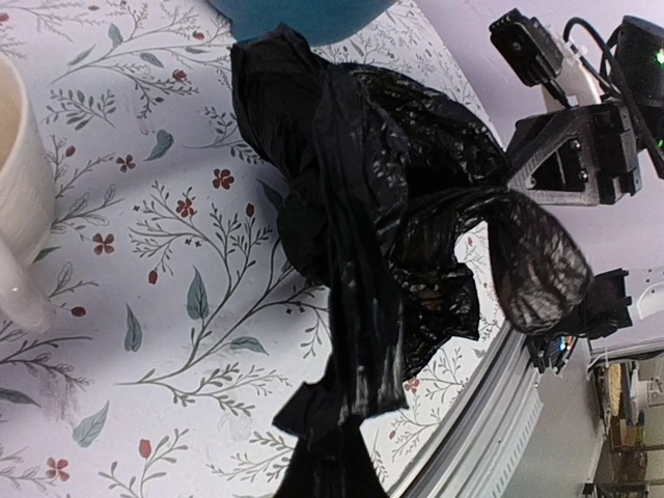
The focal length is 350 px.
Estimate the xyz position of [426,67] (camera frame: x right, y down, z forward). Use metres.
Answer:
(0.150, -0.271, 0.484)

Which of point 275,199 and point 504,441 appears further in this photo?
point 504,441

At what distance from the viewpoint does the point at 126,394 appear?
0.528ft

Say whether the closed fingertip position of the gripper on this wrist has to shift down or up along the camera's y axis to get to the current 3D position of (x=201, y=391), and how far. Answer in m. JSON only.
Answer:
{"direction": "down", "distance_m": 0.035}

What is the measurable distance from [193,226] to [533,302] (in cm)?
20.1

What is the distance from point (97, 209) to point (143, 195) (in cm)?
3.1

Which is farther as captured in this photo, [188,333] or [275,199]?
[275,199]

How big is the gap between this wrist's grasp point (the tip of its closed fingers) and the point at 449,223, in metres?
0.099

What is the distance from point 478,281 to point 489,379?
0.116m

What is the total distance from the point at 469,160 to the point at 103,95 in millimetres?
237

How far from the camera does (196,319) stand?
19.9 cm

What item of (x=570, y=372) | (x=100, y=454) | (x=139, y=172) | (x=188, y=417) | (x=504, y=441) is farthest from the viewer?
(x=570, y=372)

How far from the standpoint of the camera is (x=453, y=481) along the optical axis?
0.285 meters

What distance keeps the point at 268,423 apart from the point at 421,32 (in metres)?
0.615

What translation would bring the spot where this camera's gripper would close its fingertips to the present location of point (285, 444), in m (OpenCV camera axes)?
(-0.029, 0.080, 0.113)

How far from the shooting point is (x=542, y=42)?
6.85 inches

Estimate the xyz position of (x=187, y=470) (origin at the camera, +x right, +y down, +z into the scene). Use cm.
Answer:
(-8.2, 13.1, 16.6)

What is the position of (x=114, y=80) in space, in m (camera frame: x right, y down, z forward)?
(-0.152, -0.116, 0.201)

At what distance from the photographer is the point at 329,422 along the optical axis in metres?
0.080

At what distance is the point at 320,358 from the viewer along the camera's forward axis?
0.790 feet

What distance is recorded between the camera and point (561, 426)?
46.5 centimetres

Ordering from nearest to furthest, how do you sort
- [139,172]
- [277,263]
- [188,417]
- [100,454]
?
[100,454], [188,417], [139,172], [277,263]

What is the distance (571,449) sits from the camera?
1.582ft

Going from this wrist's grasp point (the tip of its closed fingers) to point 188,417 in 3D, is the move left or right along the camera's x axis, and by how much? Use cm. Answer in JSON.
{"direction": "left", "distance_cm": 8.2}

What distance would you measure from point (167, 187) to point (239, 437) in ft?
0.537

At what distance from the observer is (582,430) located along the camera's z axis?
53.5cm

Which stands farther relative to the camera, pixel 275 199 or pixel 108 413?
pixel 275 199
